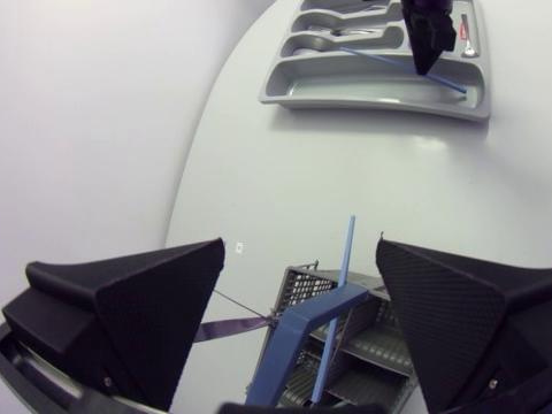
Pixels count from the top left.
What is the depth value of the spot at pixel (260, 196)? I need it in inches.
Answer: 17.6
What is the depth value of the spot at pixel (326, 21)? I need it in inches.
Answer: 16.0
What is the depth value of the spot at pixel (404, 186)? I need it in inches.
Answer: 11.8
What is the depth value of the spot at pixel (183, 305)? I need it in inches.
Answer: 3.0
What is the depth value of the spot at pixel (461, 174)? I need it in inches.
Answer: 10.0
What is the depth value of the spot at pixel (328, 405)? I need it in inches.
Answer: 8.2
